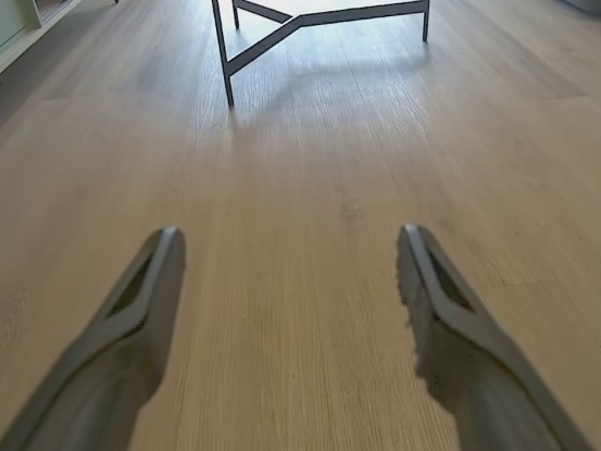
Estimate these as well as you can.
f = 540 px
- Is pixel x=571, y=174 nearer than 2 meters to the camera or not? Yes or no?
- Yes.
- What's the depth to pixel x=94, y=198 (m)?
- It's roughly 1.105 meters from the lens.
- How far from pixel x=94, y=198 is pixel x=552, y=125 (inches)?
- About 39.7 inches, straight-line.
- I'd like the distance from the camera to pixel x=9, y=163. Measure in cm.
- Pixel x=9, y=163 sits about 125.9 centimeters away.
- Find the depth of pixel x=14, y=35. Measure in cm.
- I'd say 140.6 centimeters.
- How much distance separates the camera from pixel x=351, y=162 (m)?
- It's roughly 1.119 meters from the lens.
